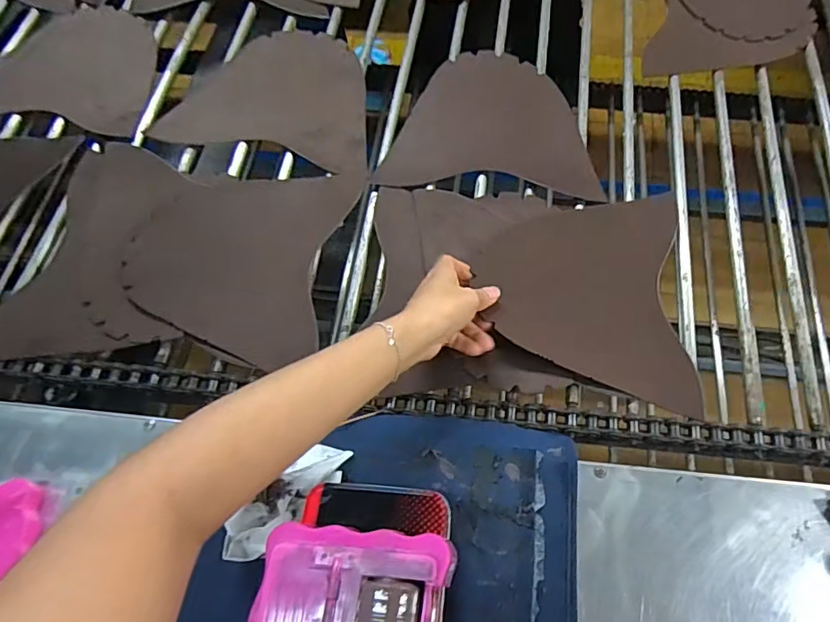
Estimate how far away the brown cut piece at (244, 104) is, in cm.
65.4
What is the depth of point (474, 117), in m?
0.635
